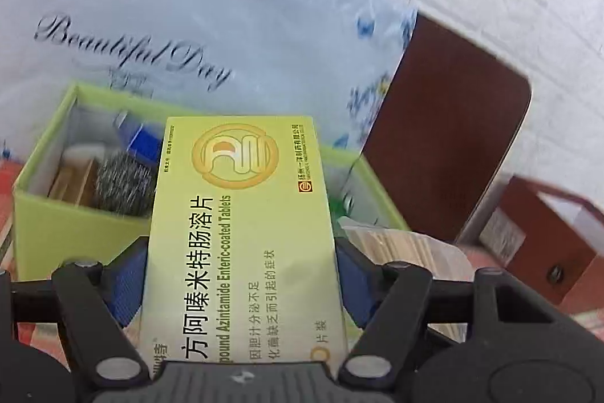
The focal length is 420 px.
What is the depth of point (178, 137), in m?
0.172
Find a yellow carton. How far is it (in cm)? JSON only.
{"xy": [243, 284], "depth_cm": 12.5}
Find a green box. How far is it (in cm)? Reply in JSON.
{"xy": [53, 233], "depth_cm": 22.1}
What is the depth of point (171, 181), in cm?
15.5
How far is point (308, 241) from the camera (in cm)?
13.8
